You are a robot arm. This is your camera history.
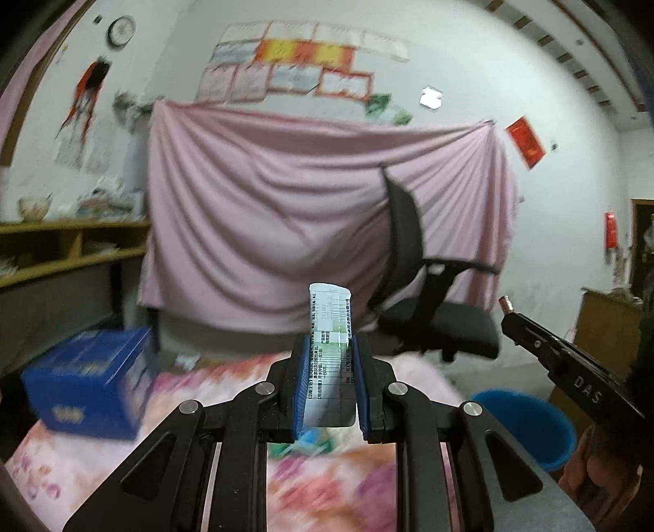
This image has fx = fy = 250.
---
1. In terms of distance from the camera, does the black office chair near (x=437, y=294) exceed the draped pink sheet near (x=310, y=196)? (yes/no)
no
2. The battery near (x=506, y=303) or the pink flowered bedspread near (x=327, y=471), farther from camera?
pink flowered bedspread
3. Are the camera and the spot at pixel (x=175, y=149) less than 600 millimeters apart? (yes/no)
no
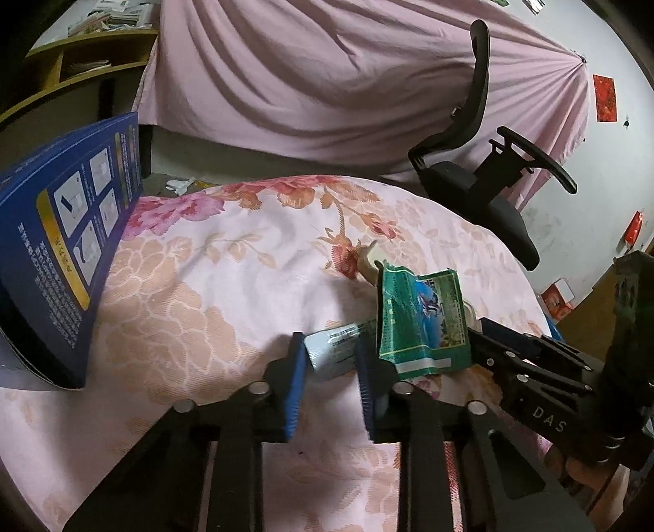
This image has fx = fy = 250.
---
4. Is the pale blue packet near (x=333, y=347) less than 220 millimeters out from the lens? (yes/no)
yes
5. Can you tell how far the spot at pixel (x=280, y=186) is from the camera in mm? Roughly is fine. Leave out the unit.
211
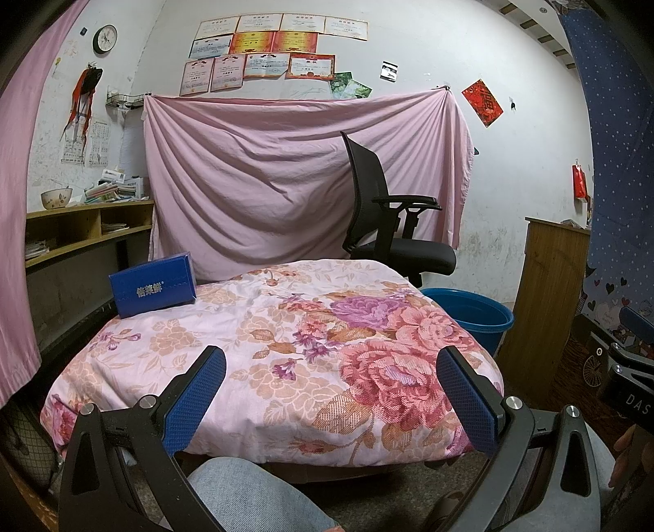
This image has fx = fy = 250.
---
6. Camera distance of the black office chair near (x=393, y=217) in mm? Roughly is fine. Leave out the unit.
824
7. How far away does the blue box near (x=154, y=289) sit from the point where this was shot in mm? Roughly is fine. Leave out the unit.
323
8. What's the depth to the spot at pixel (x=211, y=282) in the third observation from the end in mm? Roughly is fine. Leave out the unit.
1021
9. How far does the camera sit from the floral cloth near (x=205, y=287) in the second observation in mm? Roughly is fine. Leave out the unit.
118
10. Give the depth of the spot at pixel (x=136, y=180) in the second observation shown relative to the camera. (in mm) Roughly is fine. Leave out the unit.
141
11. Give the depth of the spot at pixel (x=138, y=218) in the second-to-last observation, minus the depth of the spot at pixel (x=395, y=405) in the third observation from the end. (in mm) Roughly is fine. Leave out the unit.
68
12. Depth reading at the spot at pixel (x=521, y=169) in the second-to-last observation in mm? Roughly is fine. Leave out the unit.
397
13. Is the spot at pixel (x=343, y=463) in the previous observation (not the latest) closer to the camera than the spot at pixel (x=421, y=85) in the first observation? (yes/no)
yes
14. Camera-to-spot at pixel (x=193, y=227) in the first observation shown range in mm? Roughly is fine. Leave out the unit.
977
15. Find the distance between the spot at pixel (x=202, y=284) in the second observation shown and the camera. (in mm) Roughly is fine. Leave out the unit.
118
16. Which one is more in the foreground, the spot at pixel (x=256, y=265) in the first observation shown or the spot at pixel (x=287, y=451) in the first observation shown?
spot at pixel (x=287, y=451) in the first observation shown
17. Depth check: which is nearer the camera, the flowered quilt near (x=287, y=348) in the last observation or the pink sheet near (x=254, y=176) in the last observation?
flowered quilt
